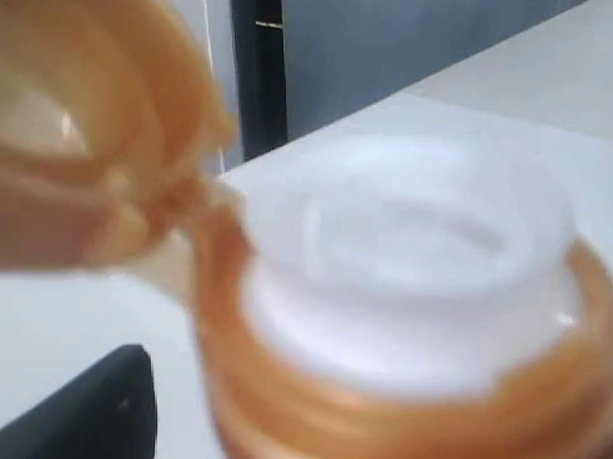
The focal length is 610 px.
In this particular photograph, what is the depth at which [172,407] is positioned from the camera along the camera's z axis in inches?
14.27

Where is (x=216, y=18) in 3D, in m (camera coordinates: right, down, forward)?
(-0.149, -0.353, 1.037)

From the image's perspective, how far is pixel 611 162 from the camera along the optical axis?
2.001 feet

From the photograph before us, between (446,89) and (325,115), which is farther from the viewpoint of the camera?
(325,115)

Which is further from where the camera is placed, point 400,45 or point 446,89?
point 400,45

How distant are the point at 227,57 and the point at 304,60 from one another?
0.460 feet

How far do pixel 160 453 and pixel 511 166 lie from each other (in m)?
0.432

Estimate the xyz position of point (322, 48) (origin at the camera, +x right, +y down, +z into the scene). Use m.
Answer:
(0.031, -0.340, 1.149)

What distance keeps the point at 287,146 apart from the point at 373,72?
66.6 centimetres

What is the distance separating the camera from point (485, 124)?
28.39 inches

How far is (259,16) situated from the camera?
1085 millimetres

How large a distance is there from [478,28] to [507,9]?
14.9 centimetres

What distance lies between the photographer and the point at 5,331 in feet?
1.400

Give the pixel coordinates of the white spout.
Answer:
(403, 251)

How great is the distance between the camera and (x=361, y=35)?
3.993 ft

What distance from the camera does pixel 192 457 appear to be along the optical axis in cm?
33.2

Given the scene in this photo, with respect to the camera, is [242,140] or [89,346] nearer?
[89,346]

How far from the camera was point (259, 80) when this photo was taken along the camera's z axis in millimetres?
1139
